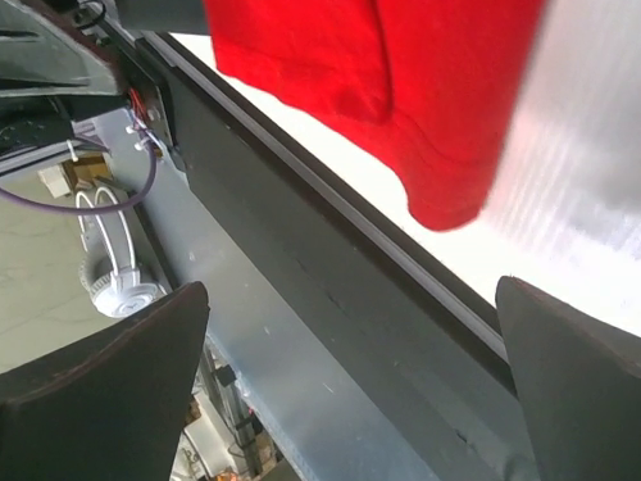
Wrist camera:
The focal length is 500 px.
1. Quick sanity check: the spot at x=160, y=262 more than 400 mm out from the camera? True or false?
True.
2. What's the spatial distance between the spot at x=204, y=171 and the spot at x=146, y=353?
341 mm.
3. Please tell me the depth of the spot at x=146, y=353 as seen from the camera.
108 mm.
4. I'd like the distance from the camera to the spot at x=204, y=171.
433 mm.
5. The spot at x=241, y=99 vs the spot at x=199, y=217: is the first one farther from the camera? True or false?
False.
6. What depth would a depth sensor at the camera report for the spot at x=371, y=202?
244 mm.
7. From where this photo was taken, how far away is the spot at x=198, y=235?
572 mm.
